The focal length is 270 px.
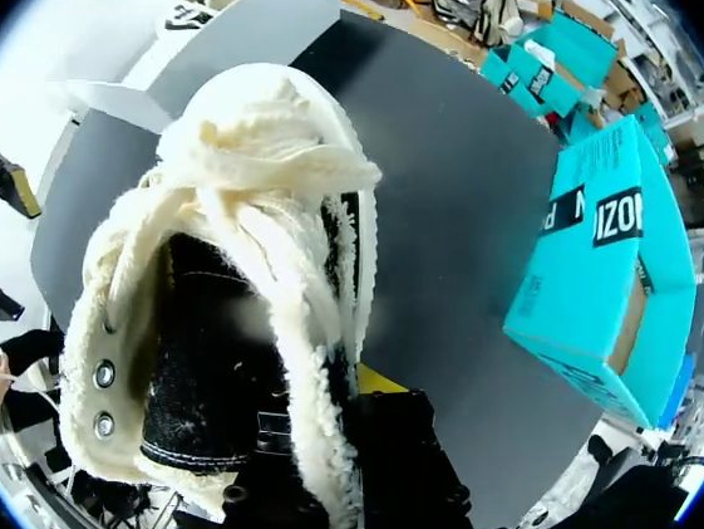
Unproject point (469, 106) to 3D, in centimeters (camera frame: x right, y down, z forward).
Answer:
(15.4, -20.7, 27.6)

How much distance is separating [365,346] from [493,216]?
0.20 metres

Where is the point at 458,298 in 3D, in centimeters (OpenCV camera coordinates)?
(11.5, 3.6, 26.8)

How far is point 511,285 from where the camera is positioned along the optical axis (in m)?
0.27

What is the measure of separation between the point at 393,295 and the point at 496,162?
20.9 cm

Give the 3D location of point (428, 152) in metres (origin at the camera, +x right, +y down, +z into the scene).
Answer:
(0.086, -0.126, 0.270)

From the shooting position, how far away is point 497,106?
0.915 feet

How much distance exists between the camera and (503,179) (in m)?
0.28

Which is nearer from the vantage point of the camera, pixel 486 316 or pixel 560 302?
pixel 560 302

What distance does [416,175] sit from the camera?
0.881ft

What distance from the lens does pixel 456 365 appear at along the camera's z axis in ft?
0.87

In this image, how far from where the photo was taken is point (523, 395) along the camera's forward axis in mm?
270

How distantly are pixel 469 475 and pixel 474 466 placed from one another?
0.72 inches

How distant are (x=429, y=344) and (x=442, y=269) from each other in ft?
0.27

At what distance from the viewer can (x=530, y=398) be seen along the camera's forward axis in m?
0.27

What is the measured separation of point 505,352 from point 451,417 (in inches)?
4.04

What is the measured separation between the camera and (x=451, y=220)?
26.9 centimetres

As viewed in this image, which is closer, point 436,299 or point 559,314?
point 559,314

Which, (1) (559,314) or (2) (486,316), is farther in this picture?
(2) (486,316)

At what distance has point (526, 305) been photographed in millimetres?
244

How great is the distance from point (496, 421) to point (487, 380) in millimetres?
74
